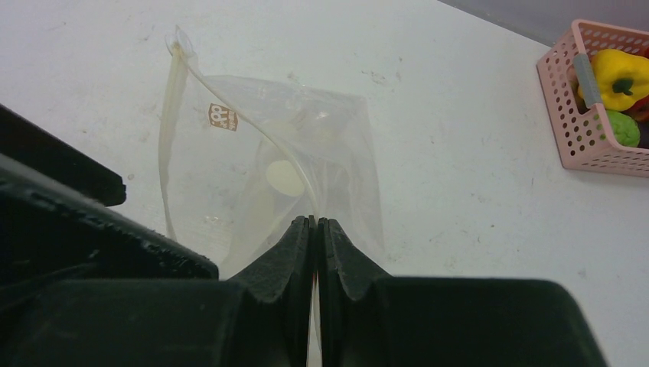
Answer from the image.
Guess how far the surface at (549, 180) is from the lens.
The surface at (549, 180) sits about 46.5 cm away.
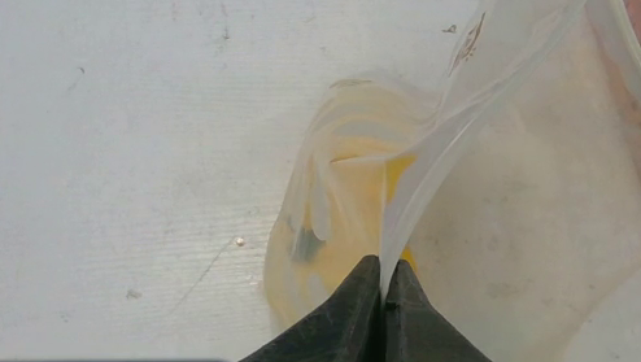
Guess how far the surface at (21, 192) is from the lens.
The surface at (21, 192) sits about 38.6 cm away.
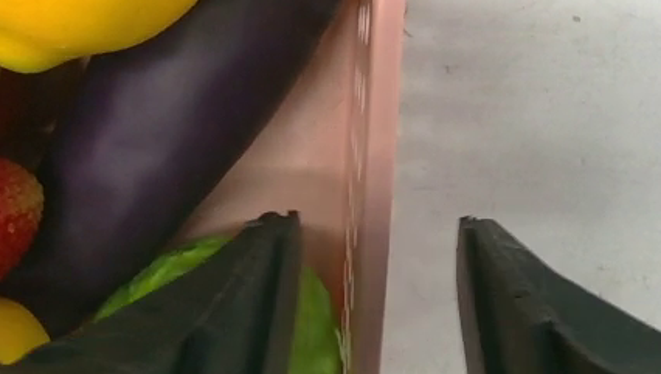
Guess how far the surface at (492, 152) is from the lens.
The surface at (492, 152) sits about 21.6 cm away.
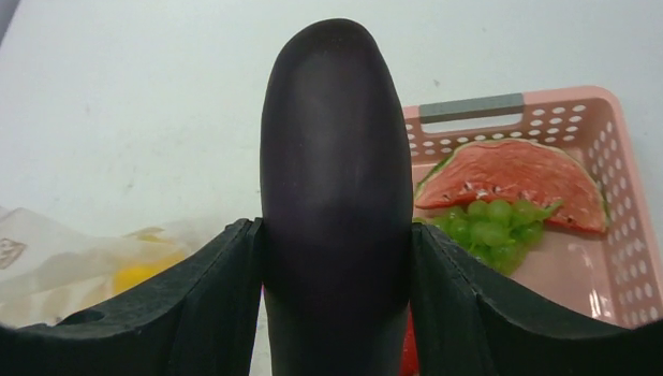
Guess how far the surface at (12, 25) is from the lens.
The surface at (12, 25) sits about 69.4 cm away.
